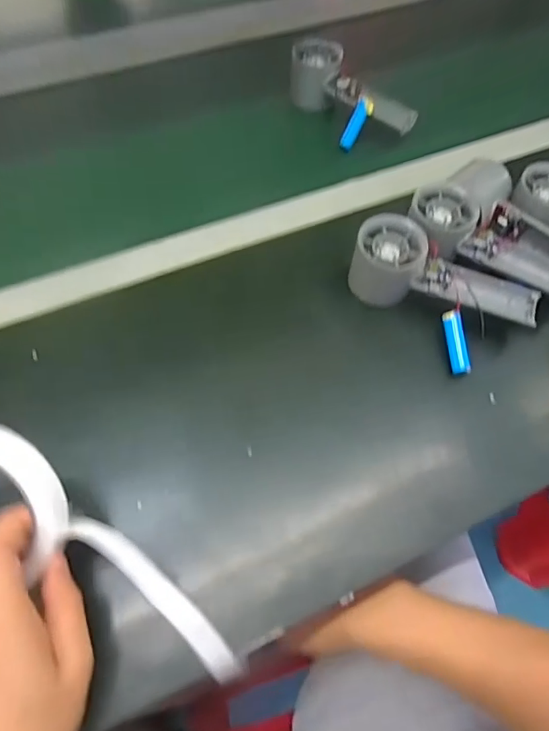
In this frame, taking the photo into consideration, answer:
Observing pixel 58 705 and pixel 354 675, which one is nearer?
pixel 58 705

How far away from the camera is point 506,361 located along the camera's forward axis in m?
0.419

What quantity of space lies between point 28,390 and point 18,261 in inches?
9.03

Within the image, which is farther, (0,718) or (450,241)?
(450,241)

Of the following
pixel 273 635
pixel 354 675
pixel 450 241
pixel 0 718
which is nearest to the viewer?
pixel 0 718

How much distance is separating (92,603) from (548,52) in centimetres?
86.7

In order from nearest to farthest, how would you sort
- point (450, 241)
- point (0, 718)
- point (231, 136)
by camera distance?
point (0, 718), point (450, 241), point (231, 136)

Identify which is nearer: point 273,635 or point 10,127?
point 273,635

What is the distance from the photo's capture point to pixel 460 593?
494 millimetres

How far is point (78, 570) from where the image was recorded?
32.2 centimetres

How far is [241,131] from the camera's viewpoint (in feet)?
1.930

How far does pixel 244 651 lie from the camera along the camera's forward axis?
11.97 inches

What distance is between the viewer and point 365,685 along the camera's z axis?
46.9cm

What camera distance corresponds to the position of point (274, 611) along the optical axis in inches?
12.45

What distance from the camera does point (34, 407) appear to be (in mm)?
389

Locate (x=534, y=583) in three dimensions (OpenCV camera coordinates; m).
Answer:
(0.514, 0.433, 0.958)

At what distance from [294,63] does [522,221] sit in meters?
0.307

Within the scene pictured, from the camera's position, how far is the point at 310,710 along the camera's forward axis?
469 mm

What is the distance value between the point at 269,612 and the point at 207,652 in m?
0.046

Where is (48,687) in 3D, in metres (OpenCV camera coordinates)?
(-0.116, 0.166, 0.249)

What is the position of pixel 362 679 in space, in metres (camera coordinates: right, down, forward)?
(0.087, 0.309, 0.476)

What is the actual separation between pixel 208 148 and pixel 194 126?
0.029 m
